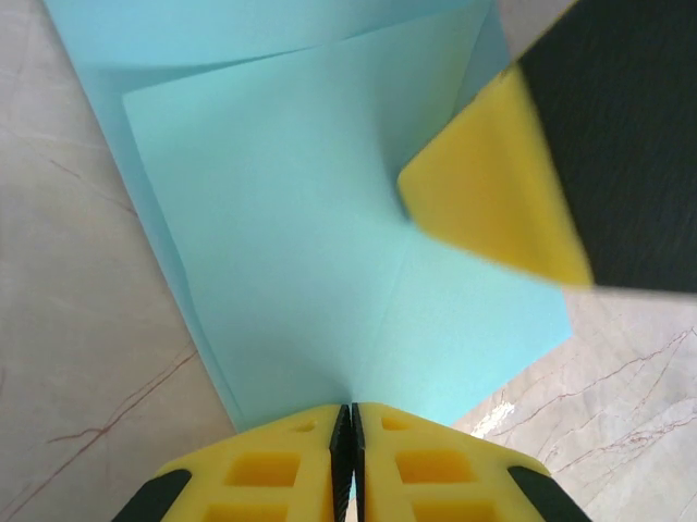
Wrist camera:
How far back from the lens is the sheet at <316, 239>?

Close to 8.6 centimeters.

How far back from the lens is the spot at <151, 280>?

Close to 7.3 centimeters.

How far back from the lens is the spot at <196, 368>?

Close to 7.7 centimeters.

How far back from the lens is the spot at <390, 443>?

Close to 7.0 centimeters.

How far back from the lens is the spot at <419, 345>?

Close to 10.1 centimeters.

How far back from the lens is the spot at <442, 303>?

Close to 10.3 centimeters.

